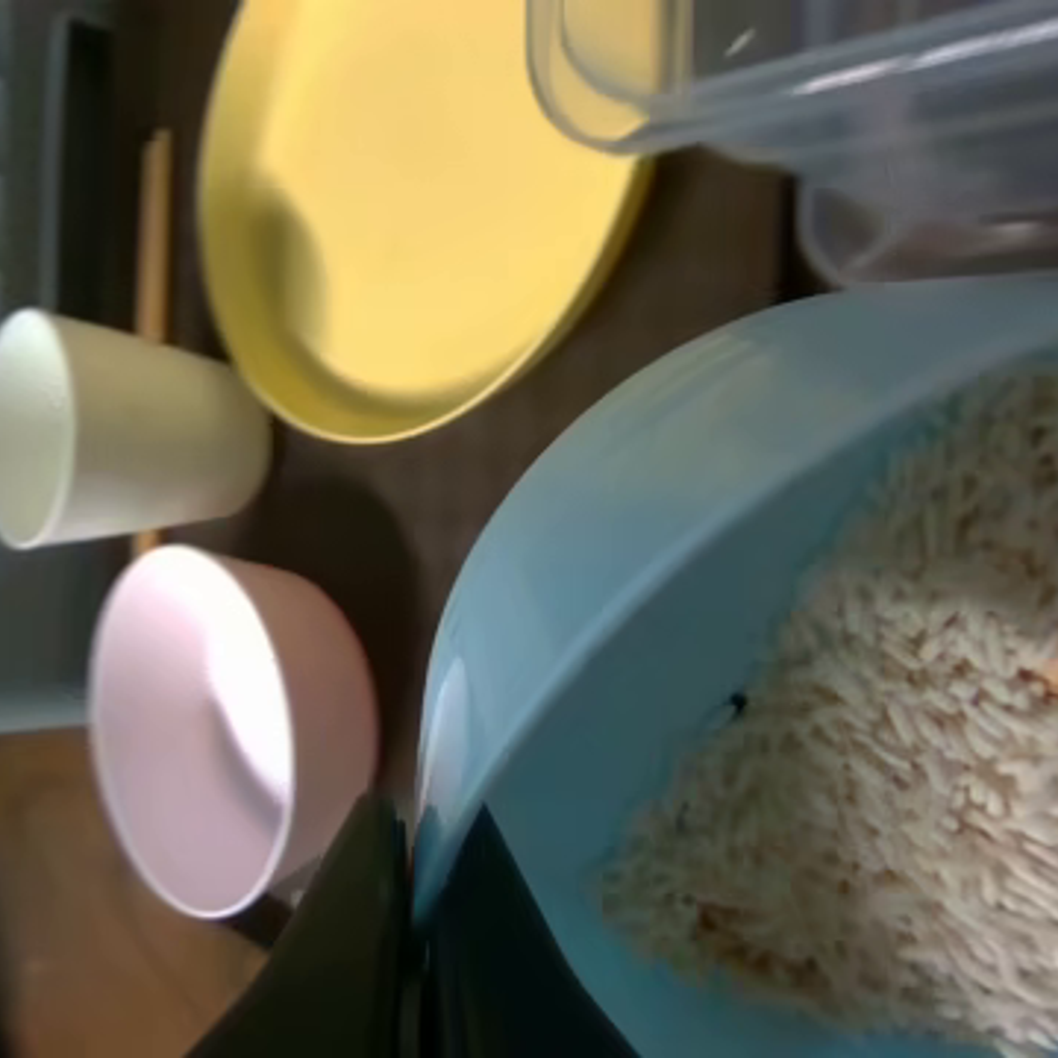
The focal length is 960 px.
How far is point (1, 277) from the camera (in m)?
0.399
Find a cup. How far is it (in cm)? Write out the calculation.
Location: (116, 424)
Endpoints: (104, 327), (133, 531)
Span in the image = √((133 - 104)² + (531 - 327)²) = 206 px
Physical span ≈ 6.9 cm
Depth = focal length × physical span / span in the image = 960 × 6.9 / 206 = 32.2 cm
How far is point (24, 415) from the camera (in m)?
0.336
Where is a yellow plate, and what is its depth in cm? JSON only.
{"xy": [409, 218], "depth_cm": 29.8}
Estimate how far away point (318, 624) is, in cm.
30.9
